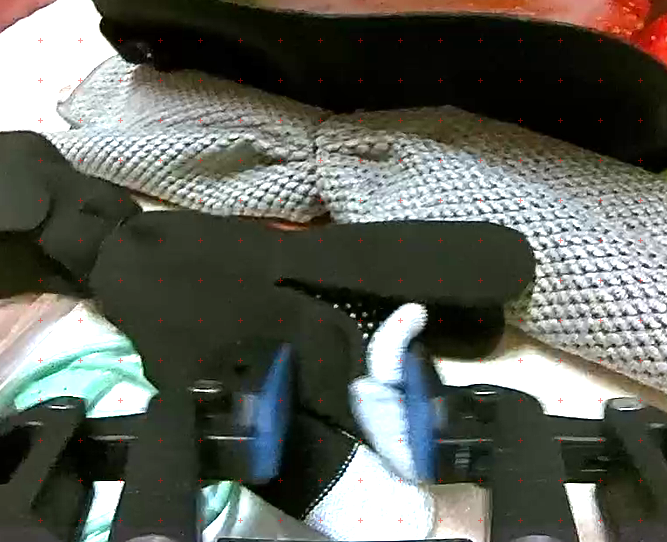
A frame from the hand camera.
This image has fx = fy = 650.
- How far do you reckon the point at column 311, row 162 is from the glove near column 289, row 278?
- Roughly 7.7 cm
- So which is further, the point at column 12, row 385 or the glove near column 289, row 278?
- The point at column 12, row 385
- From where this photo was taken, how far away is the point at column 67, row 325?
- Roughly 21.2 cm
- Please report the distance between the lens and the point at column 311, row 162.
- Roughly 22.8 cm
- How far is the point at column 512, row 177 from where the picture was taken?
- Roughly 19.1 cm
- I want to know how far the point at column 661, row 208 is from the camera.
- Roughly 17.5 cm
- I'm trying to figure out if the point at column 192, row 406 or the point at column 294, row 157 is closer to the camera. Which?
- The point at column 192, row 406
